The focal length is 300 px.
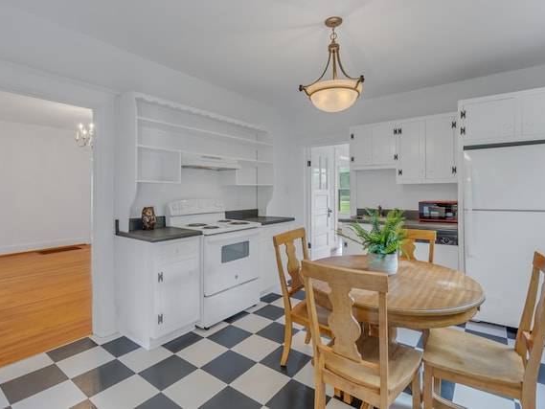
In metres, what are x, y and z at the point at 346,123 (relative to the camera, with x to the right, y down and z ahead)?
(1.05, -1.16, 4.32)

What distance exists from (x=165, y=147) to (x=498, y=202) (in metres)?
3.22

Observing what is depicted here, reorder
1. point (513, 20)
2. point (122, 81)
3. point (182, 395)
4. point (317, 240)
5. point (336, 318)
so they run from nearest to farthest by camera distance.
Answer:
point (336, 318) < point (182, 395) < point (513, 20) < point (122, 81) < point (317, 240)

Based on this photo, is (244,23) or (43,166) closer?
(244,23)

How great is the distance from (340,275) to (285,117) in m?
3.94

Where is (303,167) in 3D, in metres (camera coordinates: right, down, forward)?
(0.48, -0.59, 4.77)

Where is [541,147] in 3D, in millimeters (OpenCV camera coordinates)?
(2298, -491, 2575)

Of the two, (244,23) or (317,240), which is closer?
(244,23)

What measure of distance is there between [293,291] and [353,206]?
7.67 feet

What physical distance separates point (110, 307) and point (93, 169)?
1.24 m

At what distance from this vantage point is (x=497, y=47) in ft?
8.76

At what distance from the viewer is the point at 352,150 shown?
398cm

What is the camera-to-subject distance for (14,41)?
6.95ft

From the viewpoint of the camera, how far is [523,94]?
2.70 metres

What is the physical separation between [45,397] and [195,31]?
2.75 meters

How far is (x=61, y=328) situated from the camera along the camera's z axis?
2.80m

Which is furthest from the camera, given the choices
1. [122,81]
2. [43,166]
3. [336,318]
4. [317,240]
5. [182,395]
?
[43,166]

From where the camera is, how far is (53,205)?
6.18m

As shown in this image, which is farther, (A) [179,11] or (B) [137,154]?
(B) [137,154]

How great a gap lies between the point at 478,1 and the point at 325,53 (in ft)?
3.83

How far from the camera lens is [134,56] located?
2.81 meters

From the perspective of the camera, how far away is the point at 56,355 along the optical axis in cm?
234

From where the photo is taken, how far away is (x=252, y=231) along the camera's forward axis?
3.29 metres
